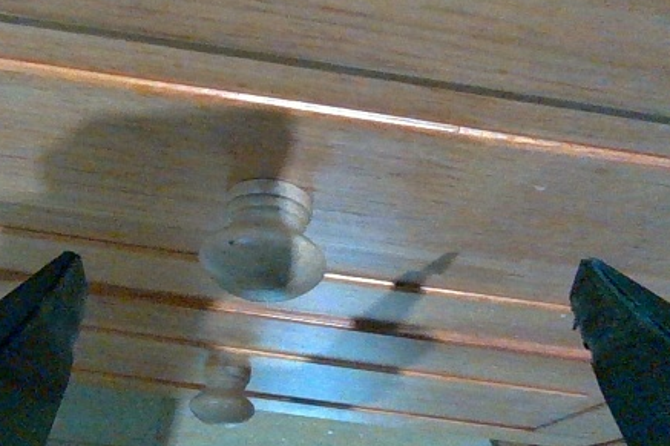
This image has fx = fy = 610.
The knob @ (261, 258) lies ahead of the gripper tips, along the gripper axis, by 1 cm.
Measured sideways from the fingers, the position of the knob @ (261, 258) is 1 cm to the left.
